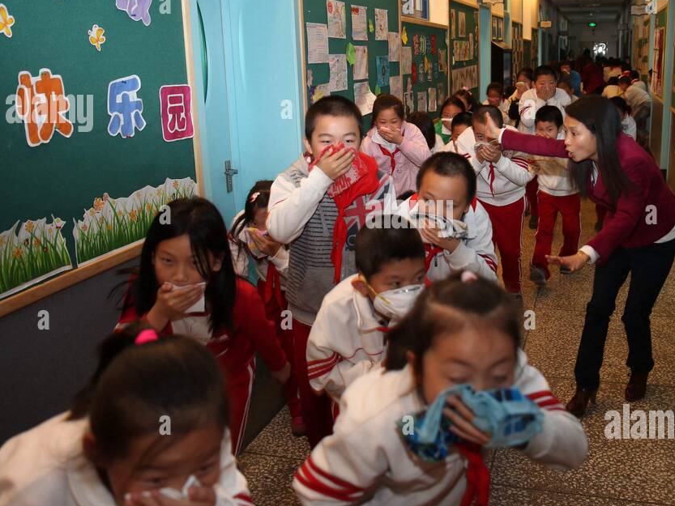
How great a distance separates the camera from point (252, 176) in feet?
15.7

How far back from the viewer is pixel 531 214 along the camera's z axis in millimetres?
7515

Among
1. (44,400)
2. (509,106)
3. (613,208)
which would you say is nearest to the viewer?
(44,400)

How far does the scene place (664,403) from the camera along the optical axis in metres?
3.41

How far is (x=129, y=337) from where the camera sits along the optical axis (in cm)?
155

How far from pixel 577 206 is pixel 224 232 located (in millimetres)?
3758

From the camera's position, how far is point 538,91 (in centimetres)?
675

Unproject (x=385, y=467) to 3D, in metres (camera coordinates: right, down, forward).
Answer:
(0.10, 0.44, 1.50)

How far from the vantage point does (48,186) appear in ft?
8.38

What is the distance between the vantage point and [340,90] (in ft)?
17.2

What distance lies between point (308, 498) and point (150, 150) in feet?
6.43

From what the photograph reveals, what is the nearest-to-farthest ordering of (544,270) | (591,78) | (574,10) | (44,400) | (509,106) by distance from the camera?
(44,400), (544,270), (509,106), (591,78), (574,10)

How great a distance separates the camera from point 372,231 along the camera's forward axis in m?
2.15

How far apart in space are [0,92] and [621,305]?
12.6 ft

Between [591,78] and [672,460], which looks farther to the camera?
[591,78]

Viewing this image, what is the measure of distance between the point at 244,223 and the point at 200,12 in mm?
1704

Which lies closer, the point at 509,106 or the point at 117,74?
the point at 117,74

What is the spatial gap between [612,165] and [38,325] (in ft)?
7.55

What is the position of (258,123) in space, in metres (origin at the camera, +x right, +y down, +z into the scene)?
(-0.49, -0.82, 4.70)

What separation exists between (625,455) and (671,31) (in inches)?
309

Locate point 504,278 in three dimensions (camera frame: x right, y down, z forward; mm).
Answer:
(1148, 178, 4974)

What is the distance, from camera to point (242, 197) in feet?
15.8
